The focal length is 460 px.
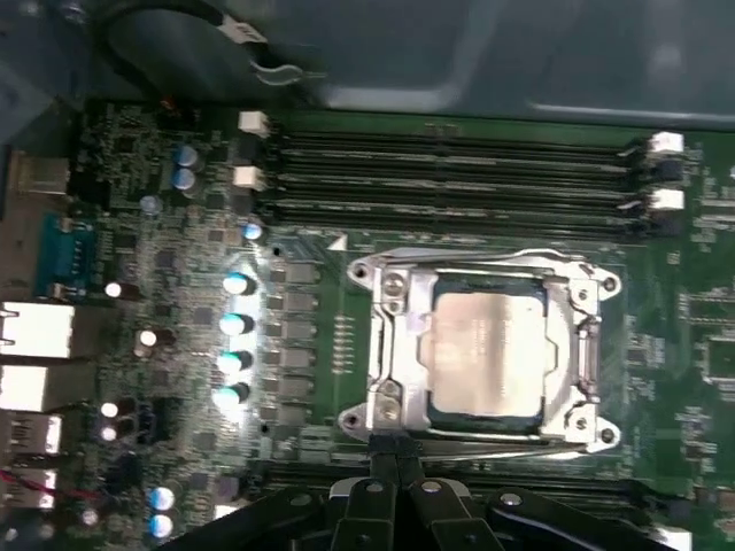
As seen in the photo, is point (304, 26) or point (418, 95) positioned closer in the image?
point (304, 26)

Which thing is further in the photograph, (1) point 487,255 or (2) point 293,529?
(1) point 487,255

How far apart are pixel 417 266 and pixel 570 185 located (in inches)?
2.66

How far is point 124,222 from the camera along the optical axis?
0.177 meters

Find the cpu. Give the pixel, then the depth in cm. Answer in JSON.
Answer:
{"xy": [490, 355], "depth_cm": 16.4}

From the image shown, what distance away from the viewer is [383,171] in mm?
175

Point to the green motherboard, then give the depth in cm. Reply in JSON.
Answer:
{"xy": [299, 333], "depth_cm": 16.5}

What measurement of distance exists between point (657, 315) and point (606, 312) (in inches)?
0.78

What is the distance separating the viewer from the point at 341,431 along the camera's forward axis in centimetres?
16.9

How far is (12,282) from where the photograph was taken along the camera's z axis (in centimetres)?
15.1

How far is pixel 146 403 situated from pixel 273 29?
0.136 metres

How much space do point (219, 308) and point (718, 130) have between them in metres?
0.208

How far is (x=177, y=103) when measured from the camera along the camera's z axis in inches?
6.68

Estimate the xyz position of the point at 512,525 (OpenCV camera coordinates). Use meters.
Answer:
(0.034, 0.056, 0.104)

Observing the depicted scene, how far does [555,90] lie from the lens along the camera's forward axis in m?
0.161

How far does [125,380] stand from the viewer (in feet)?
0.561

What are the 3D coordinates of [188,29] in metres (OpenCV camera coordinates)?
(-0.054, -0.076, 0.136)

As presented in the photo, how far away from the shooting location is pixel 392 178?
176mm

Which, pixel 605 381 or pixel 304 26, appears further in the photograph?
pixel 605 381
